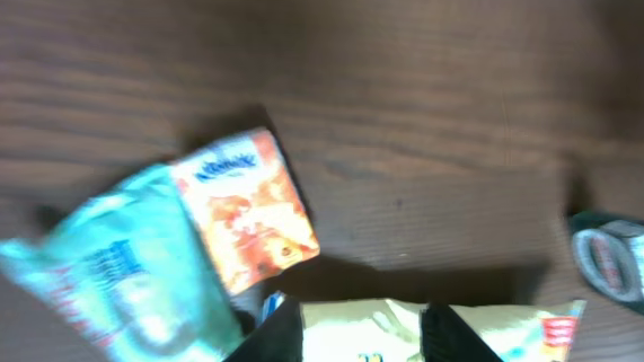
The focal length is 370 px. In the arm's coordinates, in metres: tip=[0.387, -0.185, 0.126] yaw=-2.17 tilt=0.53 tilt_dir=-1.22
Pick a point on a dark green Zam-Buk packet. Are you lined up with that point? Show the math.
Dark green Zam-Buk packet: at (623, 248)
Going straight down, the gripper lands at: (293, 245)
Offset right in the picture ≈ 0.211 m
Offset up in the picture ≈ -0.008 m
Picture right, in the arm's axes = (cos(yaw), sin(yaw)) = (cos(-2.17), sin(-2.17)) = (-0.564, -0.826)
Picture up, in the arm's axes = (-sin(yaw), cos(yaw)) = (0.826, -0.564)
Move = offset right × picture right + offset up × picture up = 0.211 × (-0.564, -0.826) + (-0.008) × (0.826, -0.564) = (-0.126, -0.170) m
Goal = tip + move = (0.387, -0.185) + (-0.126, -0.170) = (0.261, -0.355) m
Distance to move = √((-0.126)² + (-0.170)²) = 0.212 m
Lined up (within 0.02 m)? 0.212 ≥ 0.02, so no
